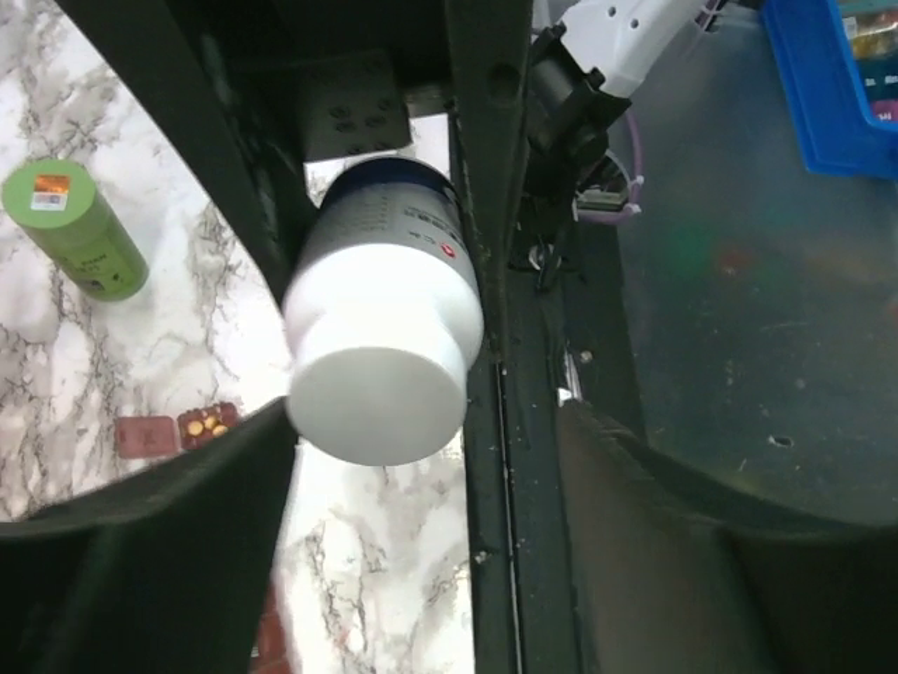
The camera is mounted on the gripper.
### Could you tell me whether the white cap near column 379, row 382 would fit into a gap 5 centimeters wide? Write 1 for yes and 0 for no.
1

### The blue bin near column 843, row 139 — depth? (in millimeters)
Looks like 570 millimeters.

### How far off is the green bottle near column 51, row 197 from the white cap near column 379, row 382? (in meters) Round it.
Looks like 0.32 meters.

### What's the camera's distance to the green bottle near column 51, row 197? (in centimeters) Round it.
Somewhere near 32 centimeters.

